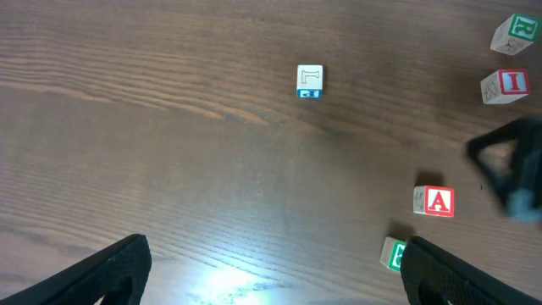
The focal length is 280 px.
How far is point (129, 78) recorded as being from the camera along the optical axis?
379 mm

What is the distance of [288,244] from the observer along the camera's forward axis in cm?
32.4

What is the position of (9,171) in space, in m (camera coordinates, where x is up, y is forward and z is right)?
(-0.025, 0.372, -0.360)

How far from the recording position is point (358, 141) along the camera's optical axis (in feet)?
1.100

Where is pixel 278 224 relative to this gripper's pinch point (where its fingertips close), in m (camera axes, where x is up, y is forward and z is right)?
(-0.051, 0.233, 0.007)

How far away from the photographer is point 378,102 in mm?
341

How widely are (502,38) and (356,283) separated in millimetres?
331

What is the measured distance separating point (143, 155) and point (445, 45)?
0.412m

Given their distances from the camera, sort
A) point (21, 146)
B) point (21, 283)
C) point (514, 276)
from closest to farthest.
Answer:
point (514, 276)
point (21, 283)
point (21, 146)

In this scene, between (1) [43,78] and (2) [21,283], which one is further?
(1) [43,78]

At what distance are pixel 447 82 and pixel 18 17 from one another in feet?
2.023

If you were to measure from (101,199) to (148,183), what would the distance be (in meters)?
0.067

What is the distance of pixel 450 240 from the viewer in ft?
1.011

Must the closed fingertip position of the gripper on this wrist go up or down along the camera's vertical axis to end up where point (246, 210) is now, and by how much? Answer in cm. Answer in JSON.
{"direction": "down", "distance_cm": 3.6}

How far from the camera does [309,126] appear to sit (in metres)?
0.344

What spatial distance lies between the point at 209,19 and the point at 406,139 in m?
0.306

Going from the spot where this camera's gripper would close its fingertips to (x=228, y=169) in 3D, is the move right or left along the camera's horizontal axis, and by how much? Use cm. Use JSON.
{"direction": "left", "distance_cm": 5.5}

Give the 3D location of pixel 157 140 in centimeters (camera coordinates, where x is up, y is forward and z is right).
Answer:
(1.7, 36.0, -15.2)

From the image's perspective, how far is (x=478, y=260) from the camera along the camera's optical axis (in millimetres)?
302

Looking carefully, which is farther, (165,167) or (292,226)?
(165,167)

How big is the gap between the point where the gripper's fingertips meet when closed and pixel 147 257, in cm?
4.3

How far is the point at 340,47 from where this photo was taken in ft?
1.173

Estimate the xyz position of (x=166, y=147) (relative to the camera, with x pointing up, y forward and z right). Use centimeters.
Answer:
(0.7, 35.7, -13.9)

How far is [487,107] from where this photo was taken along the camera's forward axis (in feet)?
1.078

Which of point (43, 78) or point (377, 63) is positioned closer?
point (377, 63)

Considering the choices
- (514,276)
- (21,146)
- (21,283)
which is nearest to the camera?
(514,276)

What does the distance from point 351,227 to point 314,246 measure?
0.049m
